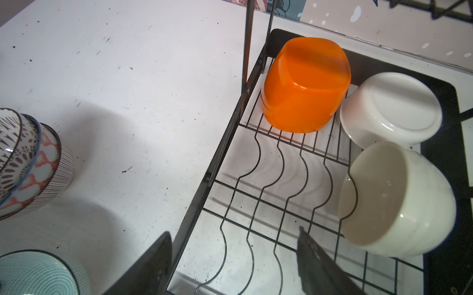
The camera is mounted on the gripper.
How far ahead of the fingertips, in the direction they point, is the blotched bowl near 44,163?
9.6 cm
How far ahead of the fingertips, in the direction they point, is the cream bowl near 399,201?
4.3 cm
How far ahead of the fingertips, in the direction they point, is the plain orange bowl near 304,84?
14.1 cm
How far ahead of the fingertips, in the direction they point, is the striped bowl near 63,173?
11.1 cm
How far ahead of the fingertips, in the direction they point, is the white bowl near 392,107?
14.9 cm
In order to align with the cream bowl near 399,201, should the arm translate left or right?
Right
